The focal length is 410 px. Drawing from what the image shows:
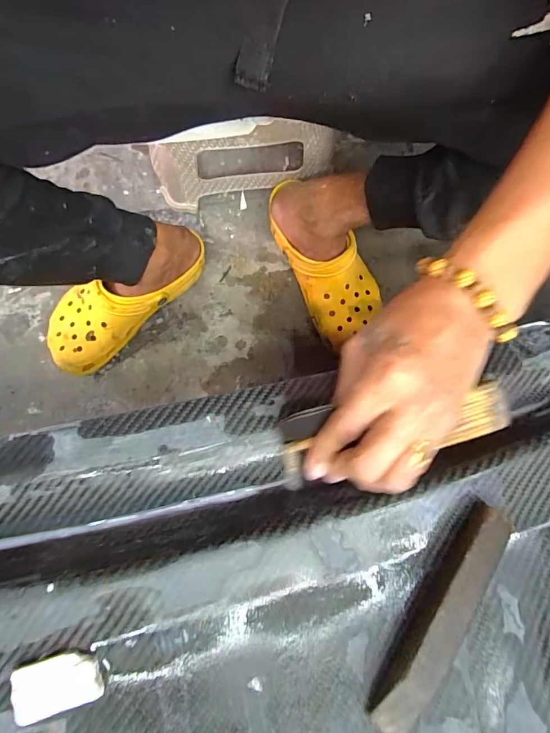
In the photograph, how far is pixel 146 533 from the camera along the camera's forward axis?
28.0 cm

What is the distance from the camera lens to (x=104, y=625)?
0.817ft

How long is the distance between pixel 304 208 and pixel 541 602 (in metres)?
0.460

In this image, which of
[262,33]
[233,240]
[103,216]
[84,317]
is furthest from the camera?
[233,240]

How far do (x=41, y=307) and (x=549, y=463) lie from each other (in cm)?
64.9

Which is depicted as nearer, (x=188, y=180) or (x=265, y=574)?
(x=265, y=574)

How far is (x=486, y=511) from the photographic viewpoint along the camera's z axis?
26.2 centimetres

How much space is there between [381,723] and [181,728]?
0.113 metres

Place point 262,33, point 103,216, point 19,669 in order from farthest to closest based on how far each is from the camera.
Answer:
point 103,216
point 262,33
point 19,669

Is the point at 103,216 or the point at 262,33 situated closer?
the point at 262,33

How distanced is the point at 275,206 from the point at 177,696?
54.0cm

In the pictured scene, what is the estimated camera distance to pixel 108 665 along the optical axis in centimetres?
24.6

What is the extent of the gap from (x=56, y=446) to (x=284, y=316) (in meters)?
0.404

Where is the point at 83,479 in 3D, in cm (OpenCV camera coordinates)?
(-12.9, 7.5, 27.9)

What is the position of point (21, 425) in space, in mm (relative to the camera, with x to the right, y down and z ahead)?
(-360, 82, 585)

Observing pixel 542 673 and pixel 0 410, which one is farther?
pixel 0 410

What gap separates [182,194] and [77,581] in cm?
54.4

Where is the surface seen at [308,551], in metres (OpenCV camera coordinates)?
(0.021, 0.114, 0.259)

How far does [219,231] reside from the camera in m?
0.648

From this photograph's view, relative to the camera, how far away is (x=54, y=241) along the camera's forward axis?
0.370 metres

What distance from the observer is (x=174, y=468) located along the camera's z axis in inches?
11.14

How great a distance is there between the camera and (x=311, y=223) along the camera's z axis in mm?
529

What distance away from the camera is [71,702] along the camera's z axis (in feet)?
0.782
